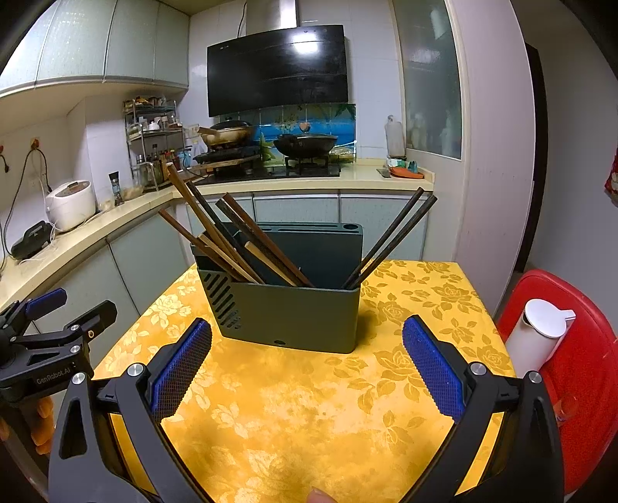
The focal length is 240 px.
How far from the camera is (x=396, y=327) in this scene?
347 millimetres

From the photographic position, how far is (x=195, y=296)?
447 mm

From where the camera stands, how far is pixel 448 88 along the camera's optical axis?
1.844 ft

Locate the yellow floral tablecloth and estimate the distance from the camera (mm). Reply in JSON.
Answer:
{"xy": [294, 418], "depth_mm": 227}

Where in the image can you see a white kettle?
(541,333)

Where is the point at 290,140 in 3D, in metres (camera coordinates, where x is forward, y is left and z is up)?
(0.963, 0.071, 0.498)

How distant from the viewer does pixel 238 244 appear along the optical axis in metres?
0.283

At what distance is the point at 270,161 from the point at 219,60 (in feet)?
2.584

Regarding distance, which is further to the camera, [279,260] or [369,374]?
[369,374]

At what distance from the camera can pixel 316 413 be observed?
0.231m

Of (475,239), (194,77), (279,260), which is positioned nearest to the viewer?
(279,260)

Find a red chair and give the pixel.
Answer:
(591, 348)

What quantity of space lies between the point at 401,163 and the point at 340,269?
1.148 m

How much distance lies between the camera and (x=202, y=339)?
9.8cm

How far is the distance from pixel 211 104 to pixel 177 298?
4.229ft

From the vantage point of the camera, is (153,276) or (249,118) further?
(249,118)

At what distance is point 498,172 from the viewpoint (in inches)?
21.00

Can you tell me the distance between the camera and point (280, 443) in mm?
196

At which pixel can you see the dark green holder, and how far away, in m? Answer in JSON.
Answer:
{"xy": [294, 313], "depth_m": 0.290}

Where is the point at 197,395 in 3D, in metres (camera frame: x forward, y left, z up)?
(0.248, 0.143, -0.186)

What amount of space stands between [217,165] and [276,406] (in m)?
1.056
